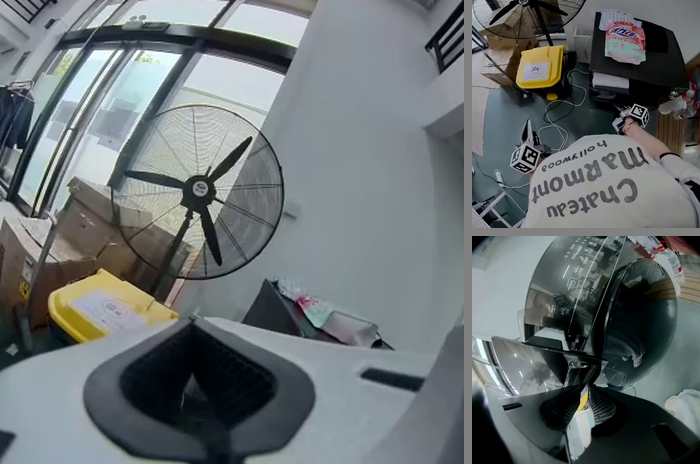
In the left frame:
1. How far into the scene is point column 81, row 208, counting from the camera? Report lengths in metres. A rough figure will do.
0.94 m.
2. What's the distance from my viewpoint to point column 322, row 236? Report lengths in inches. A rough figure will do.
Maybe 44 in.
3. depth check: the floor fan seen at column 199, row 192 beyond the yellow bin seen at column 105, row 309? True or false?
true
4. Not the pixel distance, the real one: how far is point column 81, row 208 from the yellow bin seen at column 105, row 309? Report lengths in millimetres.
Just about 817 mm.
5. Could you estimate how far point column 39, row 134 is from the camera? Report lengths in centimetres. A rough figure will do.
Its depth is about 145 cm.
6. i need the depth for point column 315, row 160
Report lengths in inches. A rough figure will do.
About 44 in from the camera.
